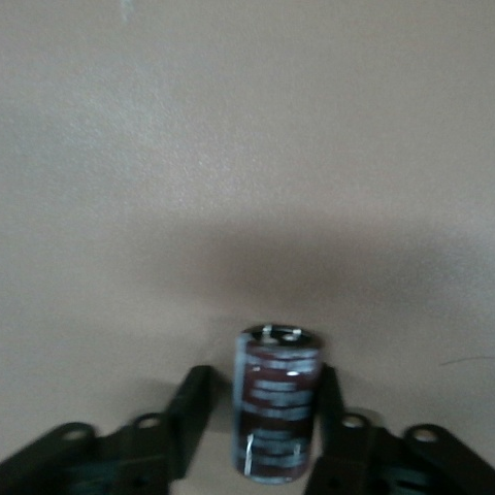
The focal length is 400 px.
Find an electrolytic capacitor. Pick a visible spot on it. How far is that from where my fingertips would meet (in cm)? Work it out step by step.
Where the fingertips would meet: at (262, 402), depth ~ 16.4 cm
Electrolytic capacitor: at (278, 401), depth ~ 13.2 cm
Forward = object depth - fingertip depth = 13.2 - 16.4 = -3.2 cm
Right of the fingertips ~ 0.7 cm
Down from the fingertips ~ -1.2 cm
Distance = sqrt(forward**2 + right**2 + down**2) = sqrt((-3.2)**2 + 0.7**2 + (-1.2)**2) = 3.5 cm
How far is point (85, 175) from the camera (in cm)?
14.8
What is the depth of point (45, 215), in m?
0.149
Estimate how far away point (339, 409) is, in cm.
12.6
